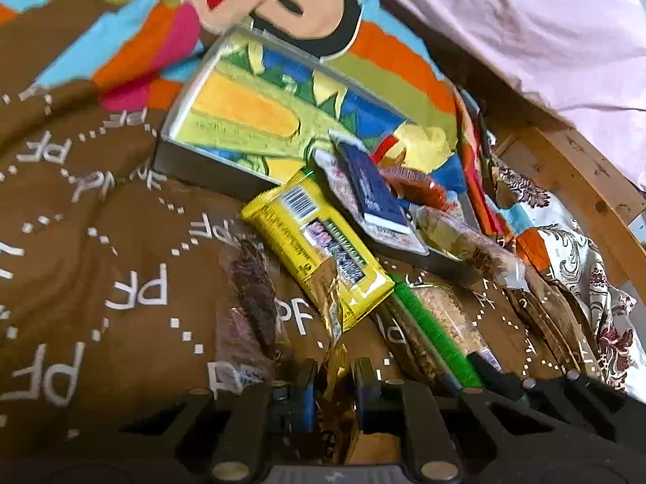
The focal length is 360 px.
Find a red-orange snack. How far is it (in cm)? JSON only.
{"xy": [415, 182], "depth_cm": 38.2}
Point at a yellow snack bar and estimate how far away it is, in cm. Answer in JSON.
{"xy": [319, 242], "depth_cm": 23.5}
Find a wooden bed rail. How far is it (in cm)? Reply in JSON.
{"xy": [619, 222], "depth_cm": 48.7}
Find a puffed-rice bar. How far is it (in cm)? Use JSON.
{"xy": [458, 323], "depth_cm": 28.9}
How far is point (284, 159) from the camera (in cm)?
31.9
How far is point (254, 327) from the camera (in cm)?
18.6
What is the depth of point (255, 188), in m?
0.255
